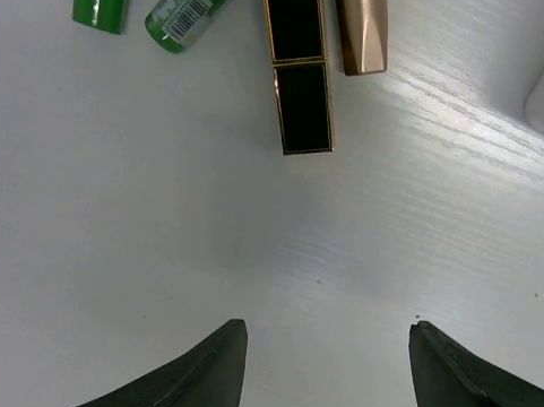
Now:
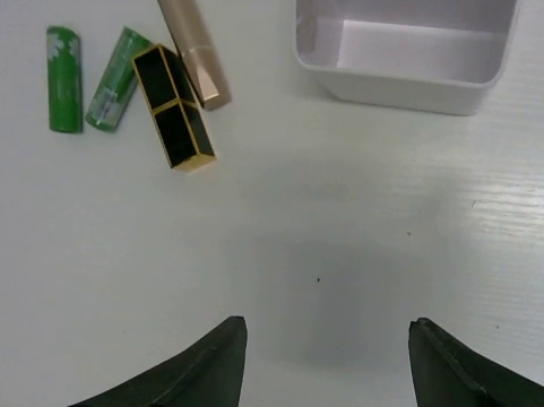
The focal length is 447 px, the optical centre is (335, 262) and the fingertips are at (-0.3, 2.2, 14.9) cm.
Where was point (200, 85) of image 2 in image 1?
[363, 47]
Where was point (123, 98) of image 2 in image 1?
[216, 10]
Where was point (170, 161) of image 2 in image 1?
[284, 144]
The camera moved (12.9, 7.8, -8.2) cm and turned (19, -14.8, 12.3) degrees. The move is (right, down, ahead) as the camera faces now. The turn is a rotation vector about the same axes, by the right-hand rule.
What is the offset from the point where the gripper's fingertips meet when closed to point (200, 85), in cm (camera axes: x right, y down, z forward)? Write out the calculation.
In image 1: (363, 47)
Lens distortion: small
With the camera's turn undone = (363, 47) rotated by (-19, 14.8, -12.3) degrees = (446, 192)
Parallax in x = 446 - 200 = 246 px
Pixels from centre = 446 - 335 = 111 px
Depth = (focal length × move right - pixels from centre × move ahead) / parallax = (447 × 12.9 - 111 × (-8.2)) / 246 = (5766.3 - (-910.2)) / 246 = 6676.5 / 246 = 27.1 cm
Right of the camera ≈ -8.3 cm
Down from the camera ≈ -10.9 cm
From the fingertips = (right, down, depth) - fingertips = (-8.3, -10.9, 27.1) - (-0.3, 2.2, 14.9) = (-8.0, -13.1, 12.2) cm
Would the fingertips close on that exact spot? no
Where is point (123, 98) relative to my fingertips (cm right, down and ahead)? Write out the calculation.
In image 1: (216, 10)
Lens distortion: small
With the camera's turn undone = (216, 10) rotated by (-19, 14.8, -12.3) degrees = (312, 200)
Parallax in x = 312 - 123 = 189 px
Pixels from centre = 312 - 335 = -23 px
Depth = (focal length × move right - pixels from centre × move ahead) / parallax = (447 × 12.9 - (-23) × (-8.2)) / 189 = (5766.3 - 188.6) / 189 = 5577.7 / 189 = 29.5 cm
Right of the camera = (x - centre x) × depth / focal length = (123 - 335) × 29.5 / 447 = -14.0 cm
Down from the camera = (y - centre y) × depth / focal length = (98 - 262) × 29.5 / 447 = -10.8 cm
From the fingertips = (right, down, depth) - fingertips = (-14.0, -10.8, 29.5) - (-0.3, 2.2, 14.9) = (-13.7, -13.0, 14.6) cm
Would the fingertips close on that exact spot? no
